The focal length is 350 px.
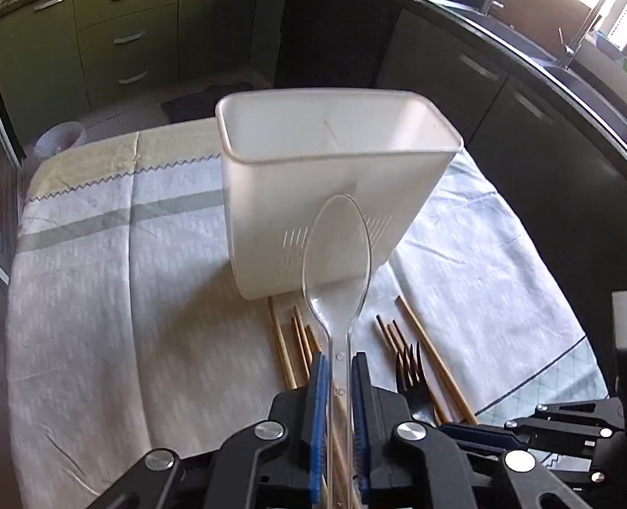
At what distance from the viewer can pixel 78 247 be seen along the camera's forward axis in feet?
0.942

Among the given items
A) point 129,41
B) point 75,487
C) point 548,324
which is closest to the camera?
point 75,487

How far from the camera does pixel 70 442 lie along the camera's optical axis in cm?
19.3

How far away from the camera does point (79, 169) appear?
342mm

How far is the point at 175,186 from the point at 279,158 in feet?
0.750

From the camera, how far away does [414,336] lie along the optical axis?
0.295m

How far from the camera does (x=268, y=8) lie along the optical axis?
1.337m

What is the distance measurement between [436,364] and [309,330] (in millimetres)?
115

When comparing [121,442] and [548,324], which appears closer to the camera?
[121,442]

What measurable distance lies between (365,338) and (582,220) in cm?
74.8

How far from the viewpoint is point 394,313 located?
12.01 inches

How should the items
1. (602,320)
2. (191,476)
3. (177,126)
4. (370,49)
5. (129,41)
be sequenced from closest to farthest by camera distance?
(191,476) → (177,126) → (602,320) → (370,49) → (129,41)

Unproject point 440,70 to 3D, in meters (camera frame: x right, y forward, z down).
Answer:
(0.351, 0.853, -0.534)

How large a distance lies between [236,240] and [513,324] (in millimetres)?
289

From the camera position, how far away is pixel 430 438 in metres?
0.070

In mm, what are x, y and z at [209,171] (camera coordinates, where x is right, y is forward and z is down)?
(-114, 364, -91)

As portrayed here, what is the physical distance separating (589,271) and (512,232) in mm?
557

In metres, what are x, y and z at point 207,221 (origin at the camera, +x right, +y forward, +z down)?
(-0.102, 0.328, -0.033)

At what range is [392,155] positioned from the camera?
18.0cm

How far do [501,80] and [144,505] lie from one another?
971 mm

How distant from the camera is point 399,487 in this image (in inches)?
2.38

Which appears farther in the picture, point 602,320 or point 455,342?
point 602,320

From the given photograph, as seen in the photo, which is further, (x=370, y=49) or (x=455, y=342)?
(x=370, y=49)
